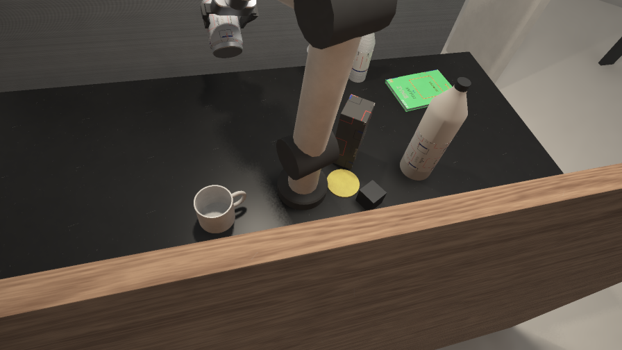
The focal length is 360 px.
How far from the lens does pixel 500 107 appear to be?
47.46 inches

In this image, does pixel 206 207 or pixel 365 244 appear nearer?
pixel 365 244

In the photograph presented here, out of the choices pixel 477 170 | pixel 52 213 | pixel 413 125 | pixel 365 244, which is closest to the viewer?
pixel 365 244

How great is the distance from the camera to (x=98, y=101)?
3.428 feet

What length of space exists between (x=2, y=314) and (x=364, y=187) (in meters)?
0.783

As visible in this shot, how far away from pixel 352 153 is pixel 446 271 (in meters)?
0.621

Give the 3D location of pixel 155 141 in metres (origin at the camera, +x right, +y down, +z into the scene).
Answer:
(-0.423, -0.091, 0.983)

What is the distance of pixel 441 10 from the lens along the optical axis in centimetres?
137.9

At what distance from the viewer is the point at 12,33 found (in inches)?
41.59

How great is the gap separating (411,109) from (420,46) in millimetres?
493

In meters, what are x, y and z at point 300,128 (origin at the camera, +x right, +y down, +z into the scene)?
(-0.020, -0.091, 0.703)

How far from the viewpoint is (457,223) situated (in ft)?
0.767

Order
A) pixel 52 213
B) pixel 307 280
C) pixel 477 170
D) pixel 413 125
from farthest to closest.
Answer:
pixel 413 125 → pixel 477 170 → pixel 52 213 → pixel 307 280

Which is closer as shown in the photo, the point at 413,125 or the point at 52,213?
the point at 52,213

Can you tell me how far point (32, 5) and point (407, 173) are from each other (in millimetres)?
1140

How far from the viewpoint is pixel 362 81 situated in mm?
1209

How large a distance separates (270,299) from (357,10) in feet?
1.212

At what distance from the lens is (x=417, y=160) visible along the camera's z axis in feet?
3.076

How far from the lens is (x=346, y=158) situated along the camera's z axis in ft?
3.167

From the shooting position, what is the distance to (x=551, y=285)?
62.9 cm

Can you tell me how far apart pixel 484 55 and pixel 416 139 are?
58.99 inches

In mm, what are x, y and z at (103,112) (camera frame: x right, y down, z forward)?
(-587, -175, 1022)

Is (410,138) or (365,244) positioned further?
(410,138)
